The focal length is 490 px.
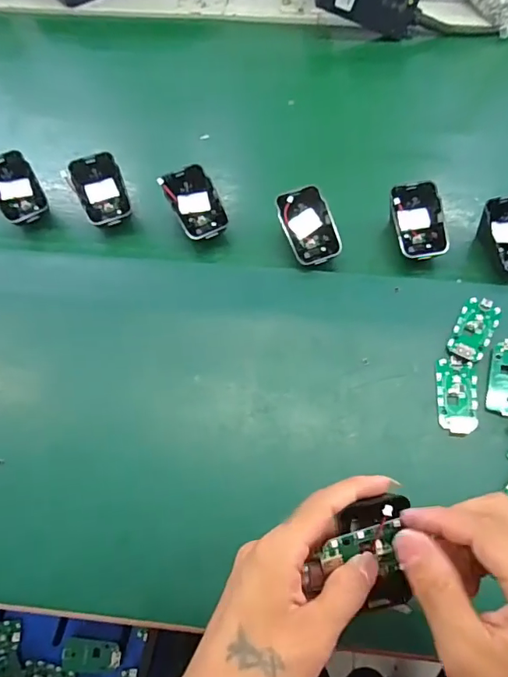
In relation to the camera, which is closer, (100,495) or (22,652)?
(100,495)

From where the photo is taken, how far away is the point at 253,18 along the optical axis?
68.3 cm

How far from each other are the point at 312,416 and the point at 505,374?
158mm

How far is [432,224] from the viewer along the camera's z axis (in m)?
0.449

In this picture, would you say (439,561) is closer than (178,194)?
Yes

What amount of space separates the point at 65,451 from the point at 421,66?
0.682 meters

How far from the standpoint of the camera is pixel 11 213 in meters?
0.492

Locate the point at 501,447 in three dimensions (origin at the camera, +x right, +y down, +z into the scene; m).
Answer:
(0.188, 0.083, 0.351)

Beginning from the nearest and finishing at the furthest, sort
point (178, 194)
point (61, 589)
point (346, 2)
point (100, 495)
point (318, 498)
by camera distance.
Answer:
point (318, 498) → point (61, 589) → point (100, 495) → point (178, 194) → point (346, 2)

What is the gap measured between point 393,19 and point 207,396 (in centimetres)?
52.0

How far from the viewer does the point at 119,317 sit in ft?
1.456

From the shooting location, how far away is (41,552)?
0.347 metres

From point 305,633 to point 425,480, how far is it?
0.161 m

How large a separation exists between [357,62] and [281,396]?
546mm

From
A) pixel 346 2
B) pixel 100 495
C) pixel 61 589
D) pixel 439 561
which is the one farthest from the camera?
pixel 346 2

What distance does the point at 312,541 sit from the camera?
0.814 feet

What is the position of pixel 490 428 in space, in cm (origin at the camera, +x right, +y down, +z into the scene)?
(18.2, 7.0, 35.9)

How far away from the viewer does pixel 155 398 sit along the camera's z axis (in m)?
0.401

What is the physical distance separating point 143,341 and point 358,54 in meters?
0.524

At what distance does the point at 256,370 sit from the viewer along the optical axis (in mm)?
399

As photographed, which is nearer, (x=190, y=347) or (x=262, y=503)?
(x=262, y=503)

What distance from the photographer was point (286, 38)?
2.308ft

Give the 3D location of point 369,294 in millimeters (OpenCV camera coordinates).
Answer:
(101, -37, 424)
